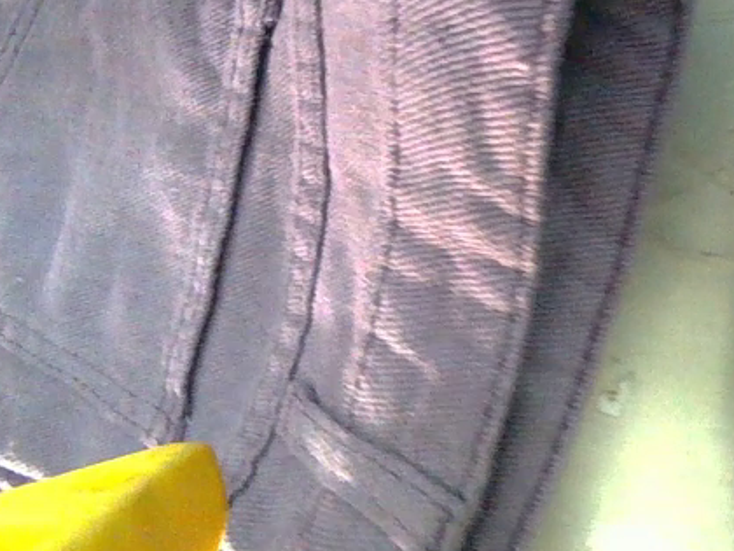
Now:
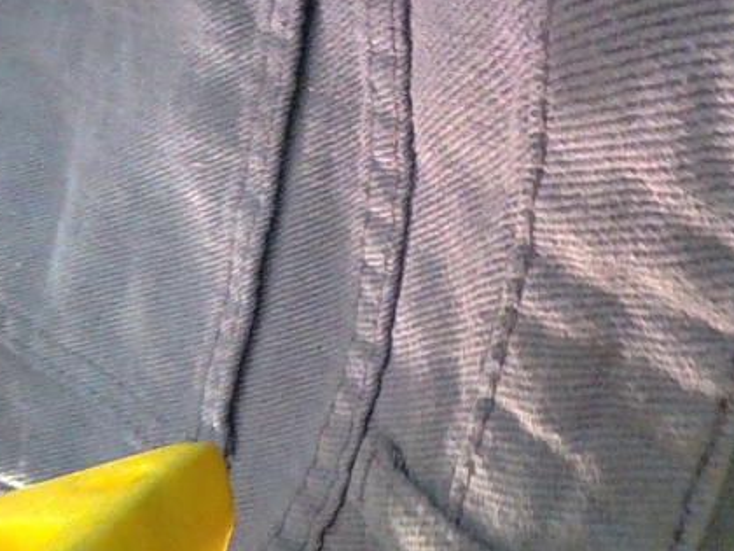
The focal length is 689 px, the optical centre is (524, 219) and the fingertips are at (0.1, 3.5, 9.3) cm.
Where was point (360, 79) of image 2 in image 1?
[294, 121]
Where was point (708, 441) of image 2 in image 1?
[503, 343]
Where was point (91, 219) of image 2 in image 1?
[84, 238]
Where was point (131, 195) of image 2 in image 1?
[119, 216]
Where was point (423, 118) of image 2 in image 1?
[333, 143]
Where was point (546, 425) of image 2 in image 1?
[405, 344]
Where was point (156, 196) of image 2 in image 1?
[138, 217]
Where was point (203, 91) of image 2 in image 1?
[180, 134]
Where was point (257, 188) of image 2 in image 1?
[217, 204]
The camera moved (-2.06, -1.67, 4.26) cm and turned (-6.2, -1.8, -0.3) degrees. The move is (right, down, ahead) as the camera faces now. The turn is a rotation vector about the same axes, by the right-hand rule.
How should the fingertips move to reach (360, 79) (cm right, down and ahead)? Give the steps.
In image 1: (294, 121)
Lens distortion: small
Corrected for the turn = (294, 121) rotated by (6.2, 1.8, 0.3) degrees = (314, 44)
Disparity in x = 314 − 360 = -46 px
Pixels from centre = 314 − 524 = -210 px
Depth = (focal length × move right − pixels from centre × move ahead) / disparity = (689 × (-2.06) − (-210) × 4.26) / (-46) = (-1419.34 − (-894.6)) / (-46) = -524.74 / (-46) = 11.4 cm
Right of the camera = (x − centre x) × depth / focal length = (360 − 524) × 11.4 / 689 = -2.7 cm
Down from the camera = (y − centre y) × depth / focal length = (79 − 219) × 11.4 / 689 = -2.3 cm
From the fingertips = (right, down, depth) − fingertips = (-2.7, -2.3, 11.4) − (0.1, 3.5, 9.3) = (-2.8, -5.8, 2.1) cm
Between the fingers? no
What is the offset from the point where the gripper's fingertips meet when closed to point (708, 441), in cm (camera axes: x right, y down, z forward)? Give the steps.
In image 1: (503, 343)
Lens distortion: small
Corrected for the turn = (503, 343) rotated by (6.2, 1.8, 0.3) degrees = (524, 267)
Disparity in x = 524 − 708 = -184 px
Pixels from centre = 524 − 524 = 0 px
Depth = (focal length × move right − pixels from centre × move ahead) / disparity = (689 × (-2.06) − 0 × 4.26) / (-184) = (-1419.34 − 0) / (-184) = -1419.34 / (-184) = 7.7 cm
Right of the camera = (x − centre x) × depth / focal length = (708 − 524) × 7.7 / 689 = 2.1 cm
Down from the camera = (y − centre y) × depth / focal length = (441 − 219) × 7.7 / 689 = 2.5 cm
From the fingertips = (right, down, depth) − fingertips = (2.1, 2.5, 7.7) − (0.1, 3.5, 9.3) = (2.0, -1.0, -1.6) cm
Between the fingers? maybe
